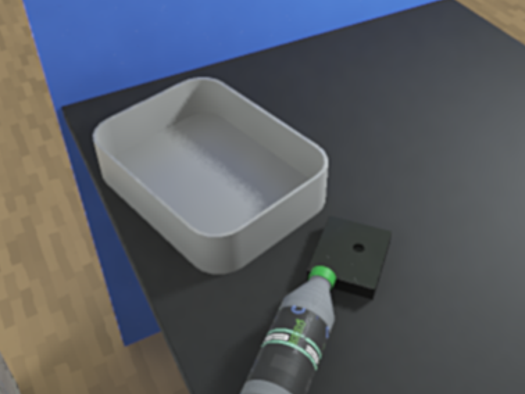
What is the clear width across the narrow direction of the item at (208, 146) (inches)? About 8.5 inches.
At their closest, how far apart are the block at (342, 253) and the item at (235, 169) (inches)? About 1.1 inches.
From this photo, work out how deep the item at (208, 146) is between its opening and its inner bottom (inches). About 2.7 inches.
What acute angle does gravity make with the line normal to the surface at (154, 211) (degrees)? About 90 degrees.
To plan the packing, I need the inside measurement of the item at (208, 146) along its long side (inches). About 11.4 inches.
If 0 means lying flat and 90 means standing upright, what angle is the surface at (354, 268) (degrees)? About 0 degrees.
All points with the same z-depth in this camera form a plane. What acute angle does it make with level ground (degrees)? About 45 degrees.
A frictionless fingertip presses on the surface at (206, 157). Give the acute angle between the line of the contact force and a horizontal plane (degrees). About 90 degrees.
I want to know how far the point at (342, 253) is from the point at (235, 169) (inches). About 9.0 inches.
